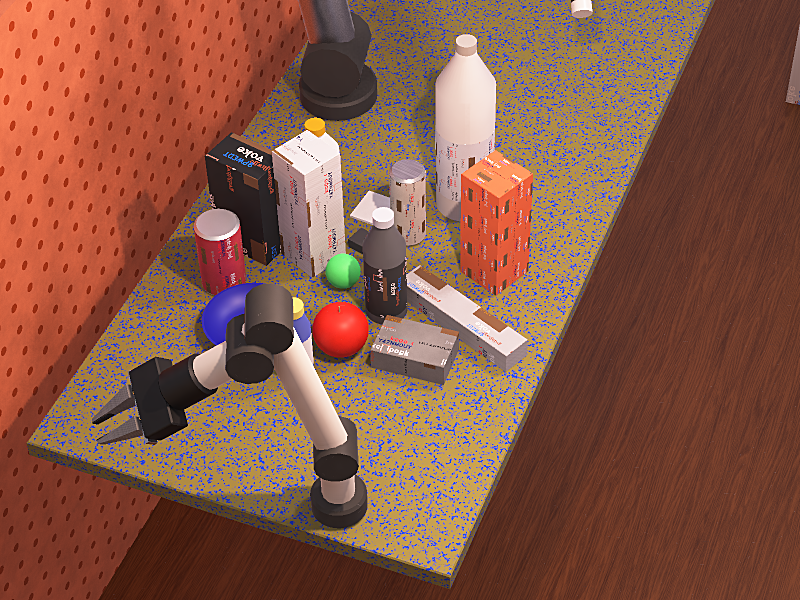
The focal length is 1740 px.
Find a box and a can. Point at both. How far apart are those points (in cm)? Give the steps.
Box: pixel (495, 222), depth ≈ 244.4 cm
Can: pixel (219, 250), depth ≈ 248.3 cm
Offset across the image ≈ 39.4 cm
Depth offset = 248.3 - 244.4 = 3.9 cm
Straight-line distance = sqrt(offset across the image^2 + depth offset^2) = sqrt(39.4^2 + 3.9^2) = 39.6 cm
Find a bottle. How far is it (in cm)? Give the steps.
Position in the image: (384, 268)
Edge pixels: (363, 266), (405, 264)
Span in the image = sqrt((405 - 363)^2 + (266 - 264)^2) = 42 px
Actual span ≈ 5.9 cm
Depth = focal length * actual span / span in the image = 1740 * 5.9 / 42 = 244.4 cm
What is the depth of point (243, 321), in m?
2.029
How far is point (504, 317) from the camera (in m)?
2.516
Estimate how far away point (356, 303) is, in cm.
254.1
